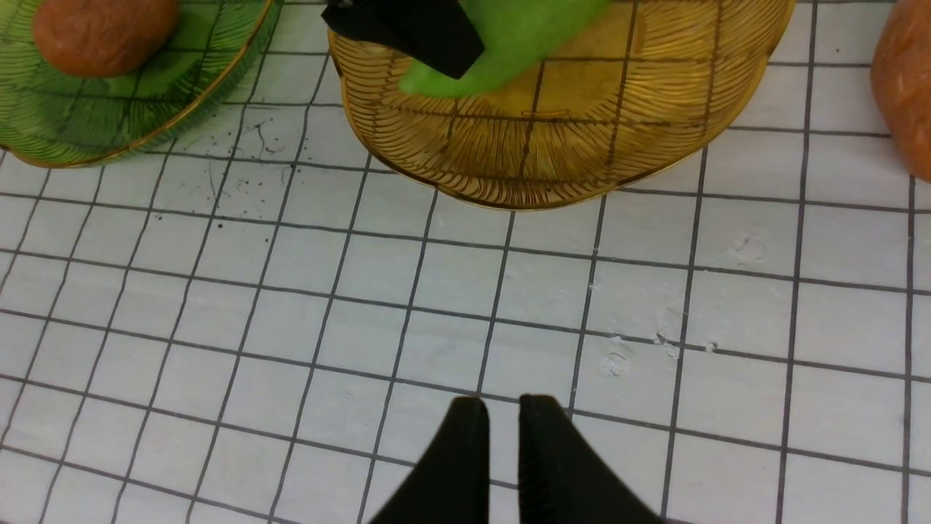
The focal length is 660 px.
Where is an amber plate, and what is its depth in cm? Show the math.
Location: (638, 92)
Endpoints: (353, 129), (758, 84)
Apparent span = √((758 - 353)² + (129 - 84)²) = 407 px
Actual span ≈ 20.9 cm
Distance = focal length · actual span / apparent span = 660 · 20.9 / 407 = 33.9 cm
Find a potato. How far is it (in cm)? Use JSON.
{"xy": [98, 37], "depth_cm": 42.5}
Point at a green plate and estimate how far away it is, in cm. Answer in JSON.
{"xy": [76, 122], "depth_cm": 46.6}
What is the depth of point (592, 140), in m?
0.368
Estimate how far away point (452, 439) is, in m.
0.097
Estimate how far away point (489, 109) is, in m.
0.390
